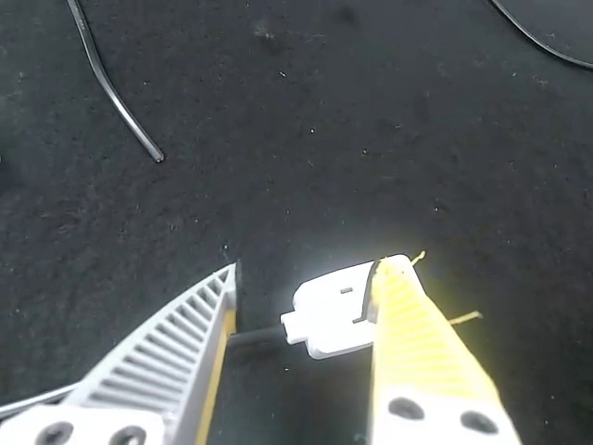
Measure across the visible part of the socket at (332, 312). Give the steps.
True size ≈ 2.9 cm
Opposite edges: (323, 276), (344, 353)
Size in pixels = √((344 − 323)² + (353 − 276)²) = 80 px
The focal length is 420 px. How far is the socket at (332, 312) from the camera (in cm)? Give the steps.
Distance = focal length × true size ÷ size in pixels = 420 × 2.9 ÷ 80 = 15.2 cm
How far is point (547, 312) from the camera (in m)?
0.187
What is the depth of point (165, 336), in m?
0.095
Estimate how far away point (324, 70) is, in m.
0.234
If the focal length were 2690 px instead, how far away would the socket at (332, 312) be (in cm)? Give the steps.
Distance = focal length × true size ÷ size in pixels = 2690 × 2.9 ÷ 80 = 97.5 cm
